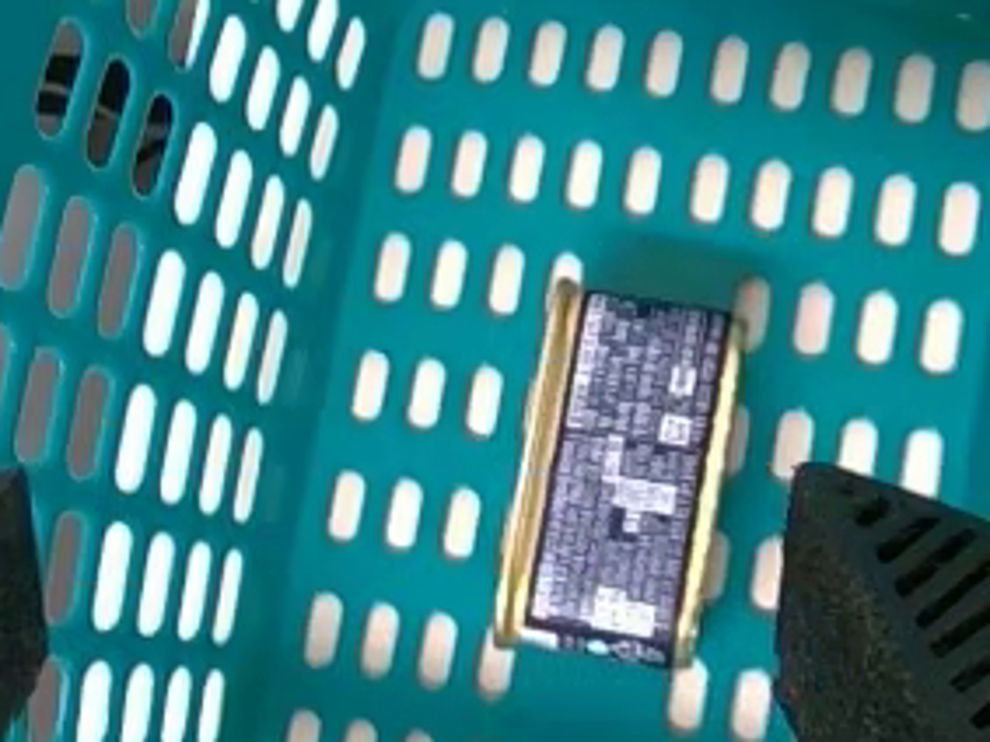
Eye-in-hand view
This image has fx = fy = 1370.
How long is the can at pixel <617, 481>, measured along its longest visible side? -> 9.1 cm.
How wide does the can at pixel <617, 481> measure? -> 5.0 cm.
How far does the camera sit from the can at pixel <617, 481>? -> 34.5 cm.
